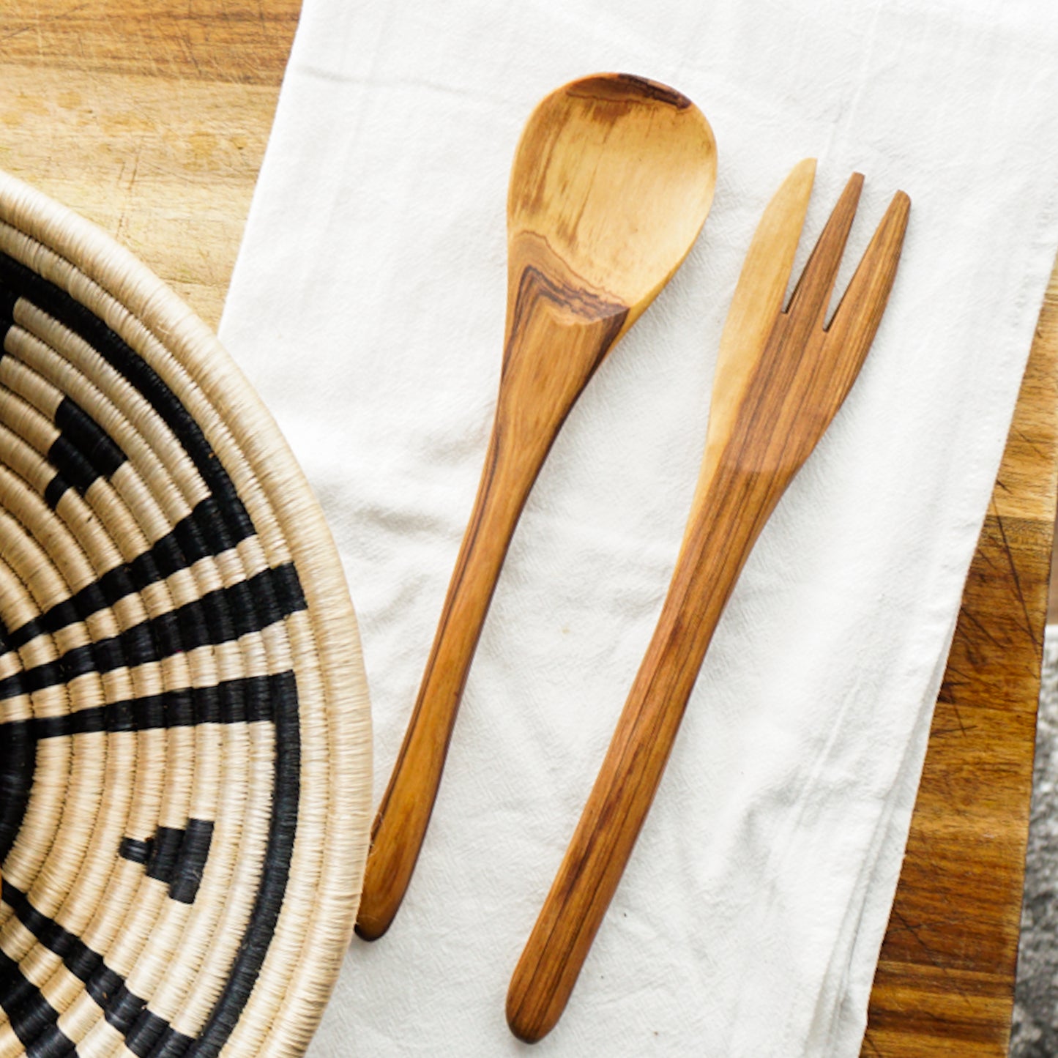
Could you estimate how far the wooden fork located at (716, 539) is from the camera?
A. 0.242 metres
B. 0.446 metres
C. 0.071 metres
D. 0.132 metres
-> B
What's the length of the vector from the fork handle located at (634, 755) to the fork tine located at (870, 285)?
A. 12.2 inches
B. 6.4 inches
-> B
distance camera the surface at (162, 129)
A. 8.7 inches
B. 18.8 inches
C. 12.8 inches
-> B
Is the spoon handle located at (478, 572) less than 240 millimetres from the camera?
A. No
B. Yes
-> A
